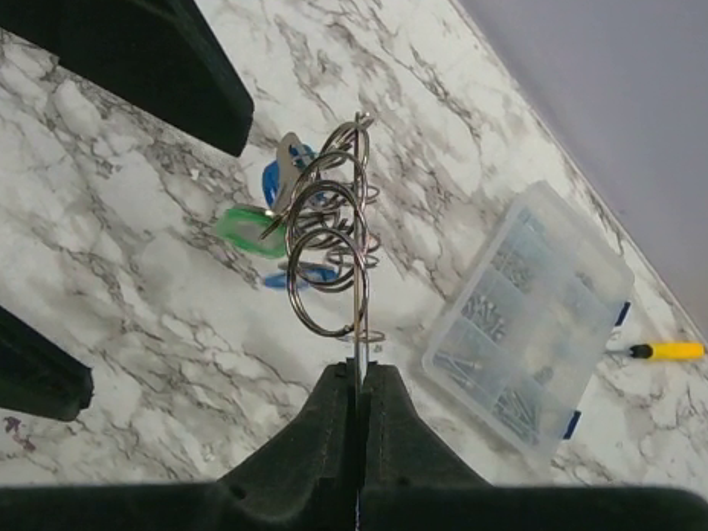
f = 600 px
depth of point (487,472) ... 18.7 inches.
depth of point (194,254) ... 16.6 inches.
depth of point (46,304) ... 14.9 inches.
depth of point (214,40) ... 5.3 inches.
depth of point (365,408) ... 4.2 inches.
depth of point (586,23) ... 19.9 inches.
